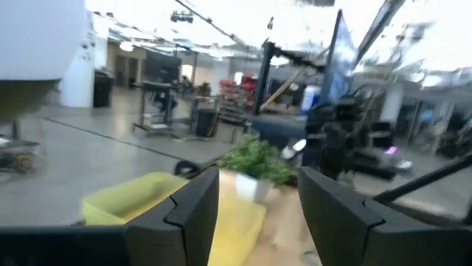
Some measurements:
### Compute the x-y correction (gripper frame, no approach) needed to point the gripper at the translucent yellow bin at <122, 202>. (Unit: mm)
206 mm to the left, then 187 mm down

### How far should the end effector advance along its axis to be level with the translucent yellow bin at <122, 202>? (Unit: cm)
about 24.0 cm

